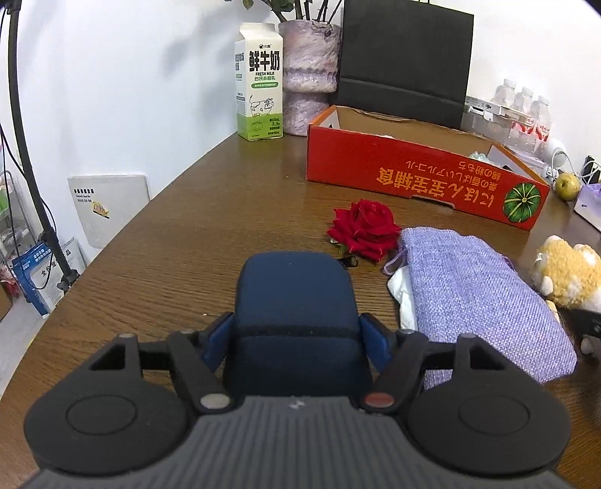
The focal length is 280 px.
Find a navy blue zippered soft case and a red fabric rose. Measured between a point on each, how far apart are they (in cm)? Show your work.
Navy blue zippered soft case: pixel (295, 301), depth ≈ 14.2 cm
Red fabric rose: pixel (363, 230), depth ≈ 21.4 cm
Offset across the image ≈ 6.7 cm
Depth offset = 21.4 - 14.2 = 7.2 cm
Distance = √(offset across the image² + depth offset²) = √(6.7² + 7.2²) = 9.8 cm
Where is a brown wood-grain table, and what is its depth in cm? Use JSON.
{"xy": [195, 241], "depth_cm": 23.6}
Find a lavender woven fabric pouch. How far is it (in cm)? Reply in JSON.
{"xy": [485, 297], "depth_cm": 14.3}
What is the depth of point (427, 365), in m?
0.090
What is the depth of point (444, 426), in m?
0.046
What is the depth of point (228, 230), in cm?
25.1
